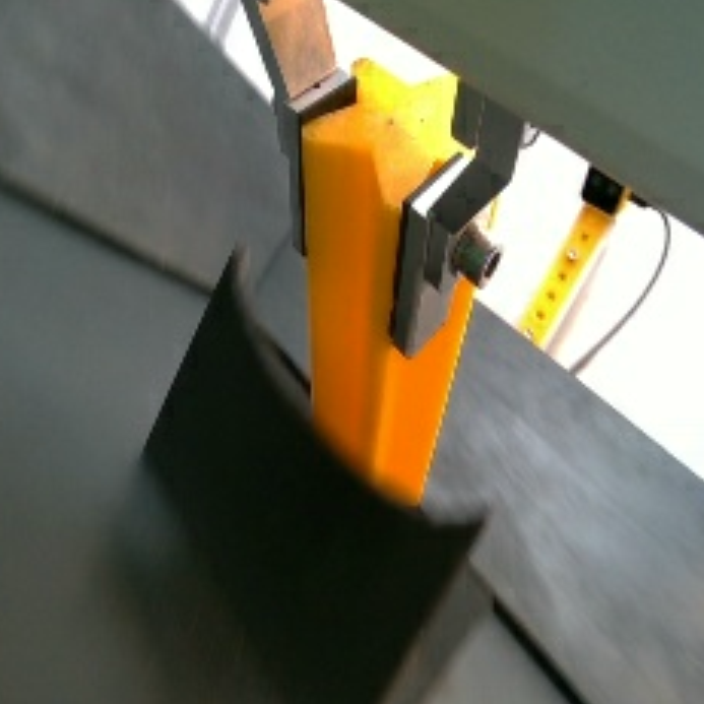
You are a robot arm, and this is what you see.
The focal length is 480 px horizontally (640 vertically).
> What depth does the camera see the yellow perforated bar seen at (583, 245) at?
about 0.518m
